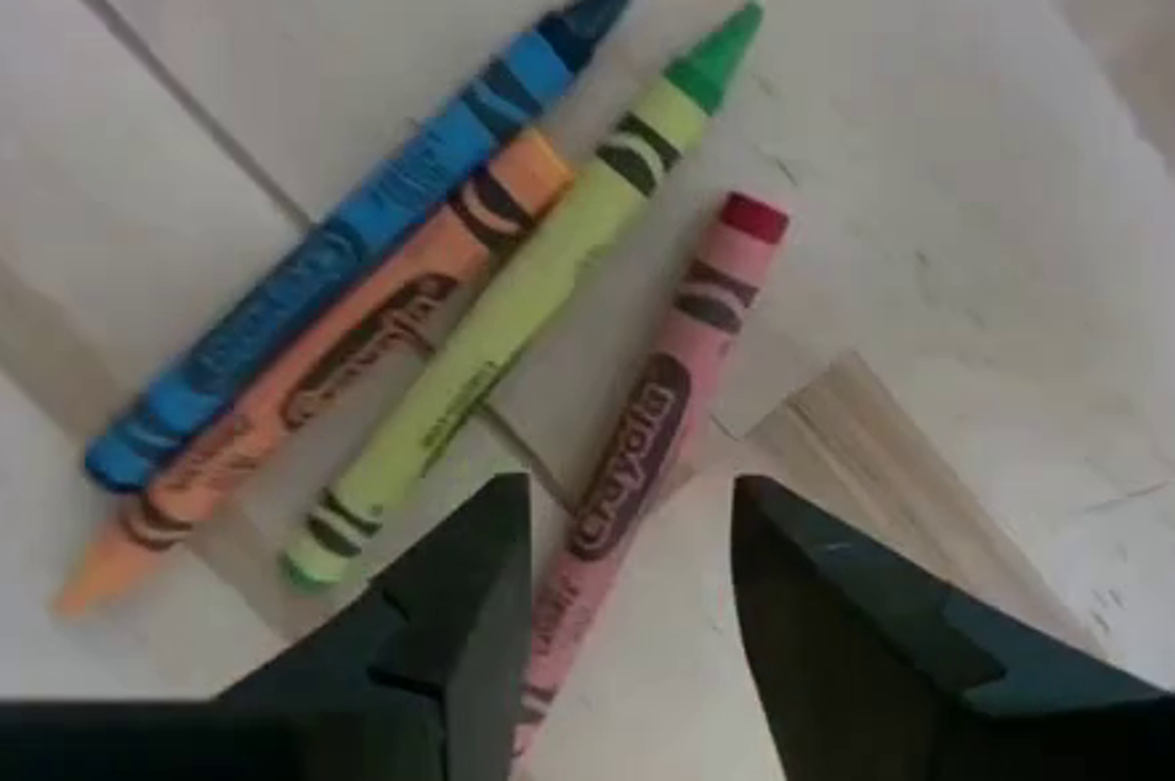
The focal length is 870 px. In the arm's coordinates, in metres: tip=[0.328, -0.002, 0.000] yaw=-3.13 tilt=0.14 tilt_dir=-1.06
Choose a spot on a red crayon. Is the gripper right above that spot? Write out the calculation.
Red crayon: at (641, 450)
Where the gripper would land: (653, 497)
Error right in the picture: about -0.002 m
Error up in the picture: about 0.007 m
Picture right, in the arm's axes = (cos(yaw), sin(yaw)) = (cos(-3.13), sin(-3.13)) = (-1.000, -0.012)
Picture up, in the arm's axes = (-sin(yaw), cos(yaw)) = (0.012, -1.000)
Move = error right * picture right + error up * picture up = -0.002 * (-1.000, -0.012) + 0.007 * (0.012, -1.000) = (0.002, -0.007) m
Target = tip + move = (0.328, -0.002) + (0.002, -0.007) = (0.330, -0.009) m
Length of the move = sqrt(0.002^2 + (-0.007)^2) = 0.007 m
Lined up (within 0.02 m)? 0.007 < 0.02, so yes
